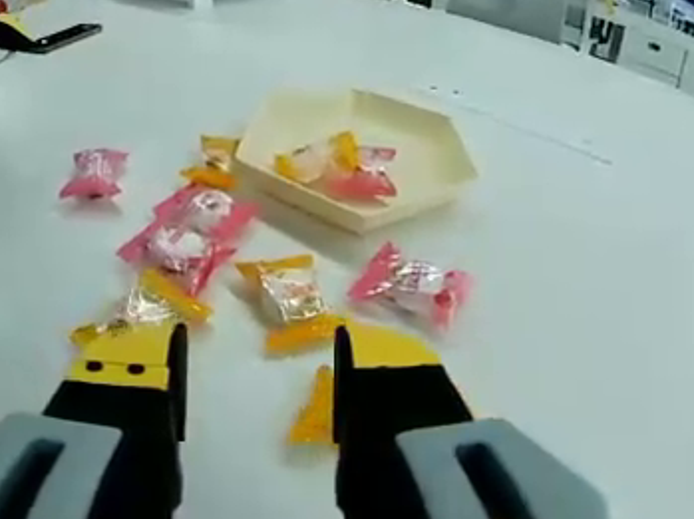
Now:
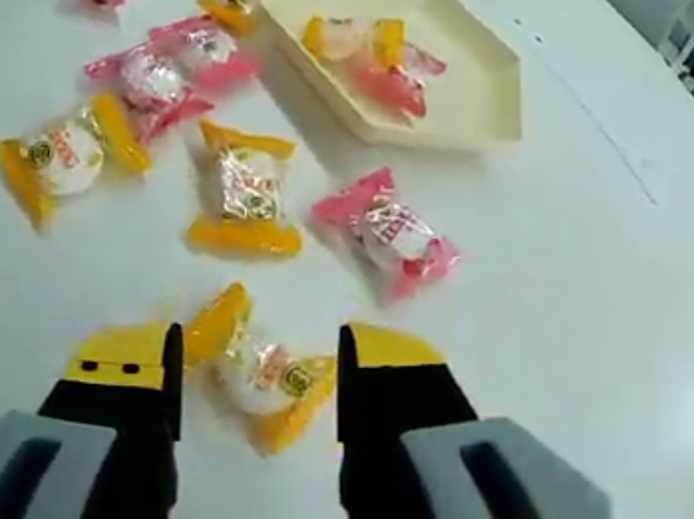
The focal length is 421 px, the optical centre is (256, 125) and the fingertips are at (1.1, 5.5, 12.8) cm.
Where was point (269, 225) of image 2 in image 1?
[324, 317]
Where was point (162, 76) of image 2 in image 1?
[188, 240]
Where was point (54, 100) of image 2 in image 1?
[103, 286]
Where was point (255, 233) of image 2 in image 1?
[316, 327]
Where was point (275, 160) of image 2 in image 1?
[304, 269]
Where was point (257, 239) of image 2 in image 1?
[319, 331]
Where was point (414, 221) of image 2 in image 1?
[427, 268]
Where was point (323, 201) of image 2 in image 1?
[352, 286]
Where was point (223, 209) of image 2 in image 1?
[285, 319]
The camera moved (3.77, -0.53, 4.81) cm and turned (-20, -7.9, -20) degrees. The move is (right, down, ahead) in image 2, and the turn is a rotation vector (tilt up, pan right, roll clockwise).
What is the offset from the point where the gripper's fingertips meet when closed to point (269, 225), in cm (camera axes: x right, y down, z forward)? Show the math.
In image 1: (324, 317)
Lens distortion: noticeable, but triangulation still works here
With the camera's turn undone = (324, 317) rotated by (20, 7.9, 20) degrees = (334, 183)
Disparity in x = 334 - 269 = 65 px
Pixels from centre = 334 - 256 = 78 px
Depth = (focal length * move right - pixels from centre * move ahead) / disparity = (421 * 3.77 - 78 * 4.81) / 65 = (1587.17 - 375.18) / 65 = 1211.99 / 65 = 18.6 cm
Right of the camera = (x - centre x) * depth / focal length = (269 - 256) * 18.6 / 421 = 0.6 cm
Down from the camera = (y - centre y) * depth / focal length = (225 - 125) * 18.6 / 421 = 4.4 cm
Offset = (right, down, depth) - fingertips = (0.6, 4.4, 18.6) - (1.1, 5.5, 12.8) = (-0.5, -1.1, 5.8) cm
Between the fingers? no
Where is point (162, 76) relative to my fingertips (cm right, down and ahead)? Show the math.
In image 1: (188, 240)
Lens distortion: small
With the camera's turn undone = (188, 240) rotated by (20, 7.9, 20) degrees = (238, 73)
Disparity in x = 238 - 162 = 76 px
Pixels from centre = 238 - 256 = -18 px
Depth = (focal length * move right - pixels from centre * move ahead) / disparity = (421 * 3.77 - (-18) * 4.81) / 76 = (1587.17 - (-86.58)) / 76 = 1673.75 / 76 = 22.0 cm
Right of the camera: about -5.1 cm
Down from the camera: about -2.6 cm
Offset = (right, down, depth) - fingertips = (-5.1, -2.6, 22.0) - (1.1, 5.5, 12.8) = (-6.2, -8.1, 9.2) cm
Between the fingers? no
